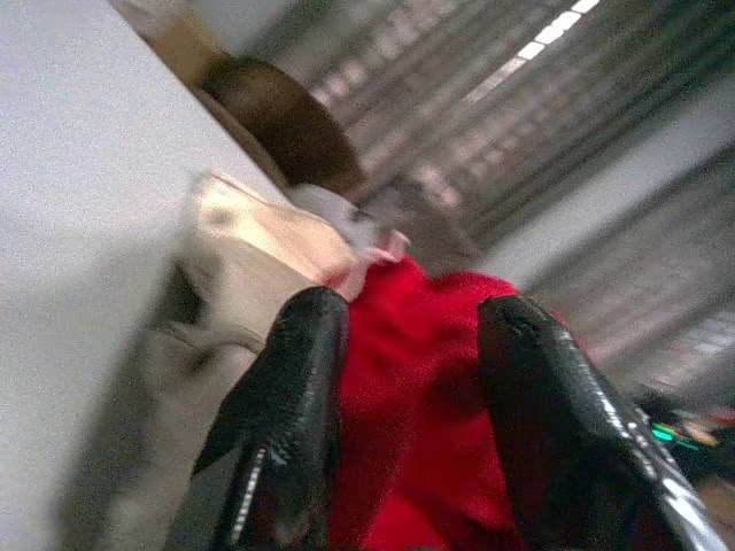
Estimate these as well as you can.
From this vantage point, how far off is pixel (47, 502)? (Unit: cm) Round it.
Around 15 centimetres
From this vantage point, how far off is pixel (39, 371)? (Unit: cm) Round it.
Around 17 centimetres
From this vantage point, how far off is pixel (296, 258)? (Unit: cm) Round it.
Around 39 centimetres
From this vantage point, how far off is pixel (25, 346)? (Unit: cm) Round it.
Around 18 centimetres
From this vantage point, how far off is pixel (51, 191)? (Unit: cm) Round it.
Around 24 centimetres
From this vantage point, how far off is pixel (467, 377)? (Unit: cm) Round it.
Around 9 centimetres
